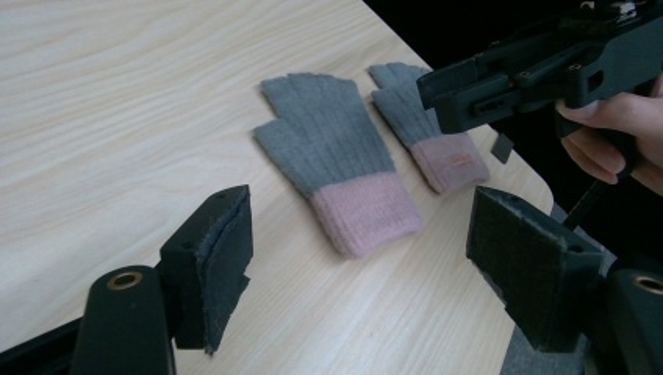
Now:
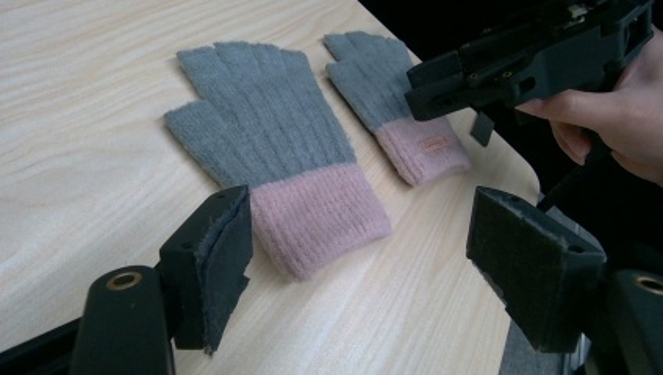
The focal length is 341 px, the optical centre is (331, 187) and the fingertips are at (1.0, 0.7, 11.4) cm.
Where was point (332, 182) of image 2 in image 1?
[377, 186]
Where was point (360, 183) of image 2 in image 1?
[399, 188]
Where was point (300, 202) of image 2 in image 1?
[354, 200]
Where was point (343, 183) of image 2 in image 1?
[385, 188]
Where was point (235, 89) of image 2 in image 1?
[303, 111]
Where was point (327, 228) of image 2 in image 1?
[374, 221]
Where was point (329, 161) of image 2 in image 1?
[374, 170]
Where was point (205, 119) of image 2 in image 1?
[283, 133]
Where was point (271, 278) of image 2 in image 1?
[331, 256]
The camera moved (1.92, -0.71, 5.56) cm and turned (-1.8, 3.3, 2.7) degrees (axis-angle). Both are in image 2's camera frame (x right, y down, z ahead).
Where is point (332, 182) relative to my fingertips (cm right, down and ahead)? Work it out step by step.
Match in image 1: (377, 186)
Lens distortion: small
Without the rotation = (377, 186) rotated by (1.8, -3.3, -2.7) degrees = (357, 174)
Shift in x = 357 - 332 = 25 px
Pixels from centre = 357 - 331 = 26 px
Depth = (focal length · move right - pixels from centre · move ahead) / shift = (341 · 1.92 - 26 · 5.56) / 25 = (654.72 - 144.56) / 25 = 510.16 / 25 = 20.4 cm
Right of the camera = (x - centre x) · depth / focal length = (332 - 331) · 20.4 / 341 = 0.1 cm
Down from the camera = (y - centre y) · depth / focal length = (182 - 187) · 20.4 / 341 = -0.3 cm
From the fingertips = (right, down, depth) - fingertips = (0.1, -0.3, 20.4) - (1.0, 0.7, 11.4) = (-0.9, -1.0, 9.0) cm
Between the fingers? no
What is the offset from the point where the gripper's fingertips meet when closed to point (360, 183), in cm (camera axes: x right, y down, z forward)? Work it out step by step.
Match in image 1: (399, 188)
Lens distortion: small
Without the rotation = (399, 188) rotated by (1.8, -3.3, -2.7) degrees = (379, 175)
Shift in x = 379 - 360 = 19 px
Pixels from centre = 379 - 331 = 48 px
Depth = (focal length · move right - pixels from centre · move ahead) / shift = (341 · 1.92 - 48 · 5.56) / 19 = (654.72 - 266.88) / 19 = 387.84 / 19 = 20.4 cm
Right of the camera = (x - centre x) · depth / focal length = (360 - 331) · 20.4 / 341 = 1.7 cm
Down from the camera = (y - centre y) · depth / focal length = (183 - 187) · 20.4 / 341 = -0.2 cm
From the fingertips = (right, down, depth) - fingertips = (1.7, -0.2, 20.4) - (1.0, 0.7, 11.4) = (0.7, -0.9, 9.0) cm
Between the fingers? no
